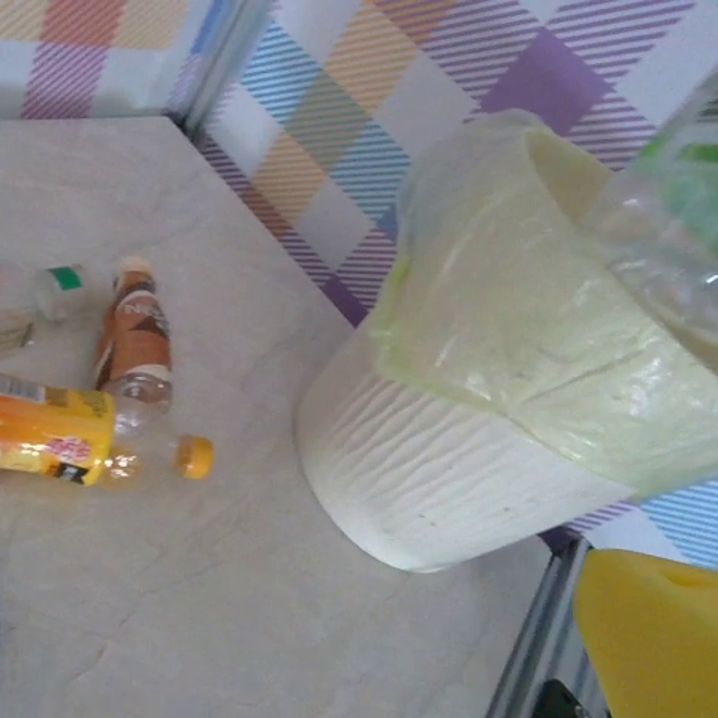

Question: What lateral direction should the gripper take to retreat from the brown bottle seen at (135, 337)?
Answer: right

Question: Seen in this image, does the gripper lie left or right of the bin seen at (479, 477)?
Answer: left

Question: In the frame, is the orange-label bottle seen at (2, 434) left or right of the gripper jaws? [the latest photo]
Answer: left

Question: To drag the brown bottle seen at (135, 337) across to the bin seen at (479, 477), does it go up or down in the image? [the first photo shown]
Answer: down

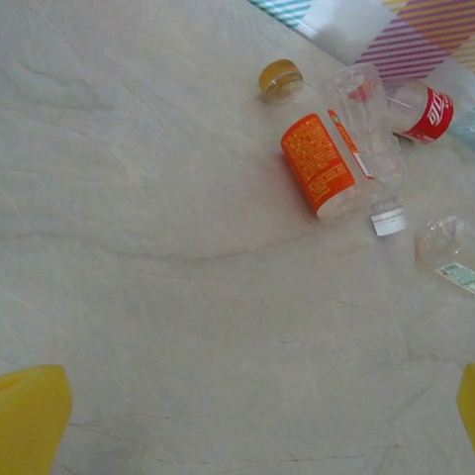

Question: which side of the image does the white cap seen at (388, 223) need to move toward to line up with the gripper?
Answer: left

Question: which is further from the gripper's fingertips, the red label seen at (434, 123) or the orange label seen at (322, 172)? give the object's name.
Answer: red label

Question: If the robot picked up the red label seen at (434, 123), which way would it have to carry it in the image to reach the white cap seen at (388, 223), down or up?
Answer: down

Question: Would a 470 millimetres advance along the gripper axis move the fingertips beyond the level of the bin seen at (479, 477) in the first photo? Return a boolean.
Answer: True

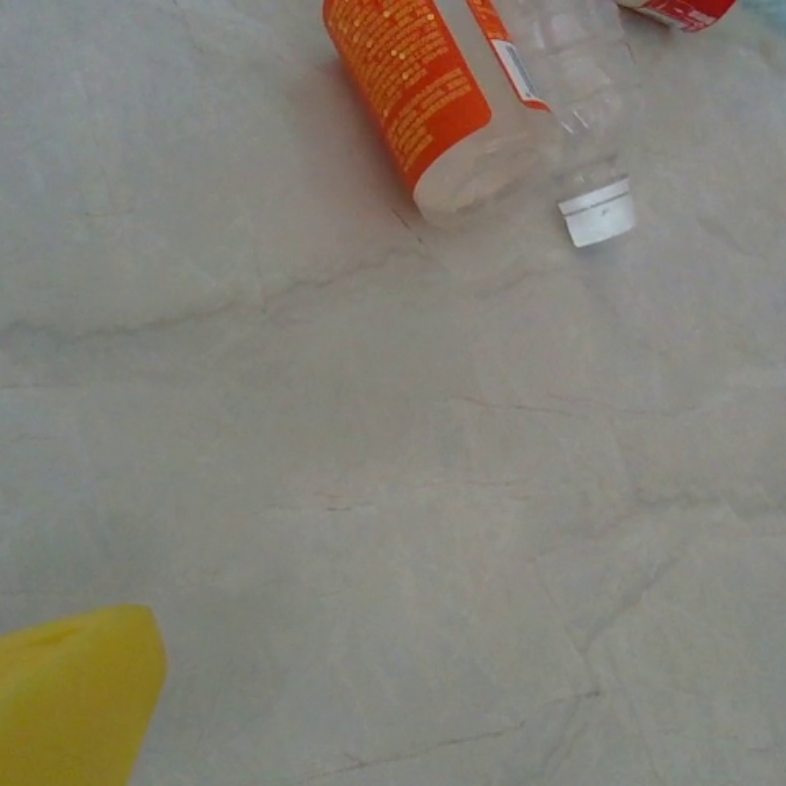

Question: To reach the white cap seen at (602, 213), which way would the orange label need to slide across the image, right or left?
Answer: right

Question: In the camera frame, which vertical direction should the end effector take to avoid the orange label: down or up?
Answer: down

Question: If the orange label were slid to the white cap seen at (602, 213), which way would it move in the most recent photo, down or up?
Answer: down

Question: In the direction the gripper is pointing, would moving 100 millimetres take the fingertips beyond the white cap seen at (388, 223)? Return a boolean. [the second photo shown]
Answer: False

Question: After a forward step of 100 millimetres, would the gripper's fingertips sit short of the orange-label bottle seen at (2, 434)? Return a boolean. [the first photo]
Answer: True

